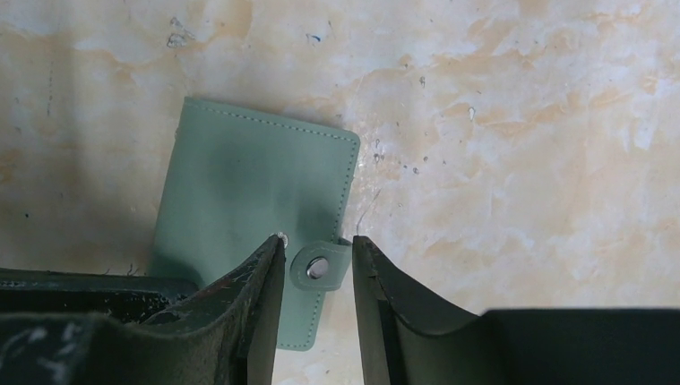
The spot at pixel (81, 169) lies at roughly 16.1 centimetres from the camera.
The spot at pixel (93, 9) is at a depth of 15.0 centimetres.
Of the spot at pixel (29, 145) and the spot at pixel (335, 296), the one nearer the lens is the spot at pixel (29, 145).
